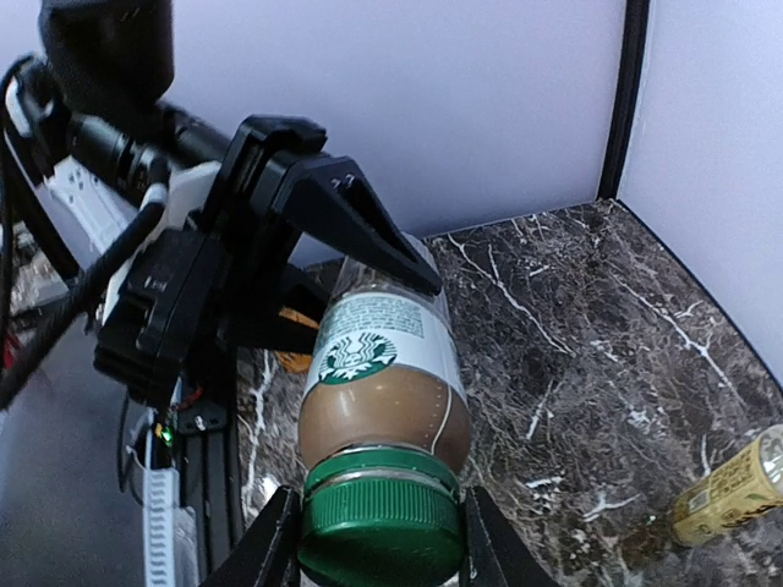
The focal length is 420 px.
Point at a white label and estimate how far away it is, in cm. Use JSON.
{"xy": [371, 333], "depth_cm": 13.0}
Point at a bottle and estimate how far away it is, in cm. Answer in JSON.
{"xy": [384, 421], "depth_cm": 10.2}
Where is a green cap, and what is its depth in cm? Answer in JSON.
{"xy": [382, 522], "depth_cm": 7.6}
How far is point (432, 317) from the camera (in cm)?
15.2
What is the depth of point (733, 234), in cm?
46.5
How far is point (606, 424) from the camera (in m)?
0.42
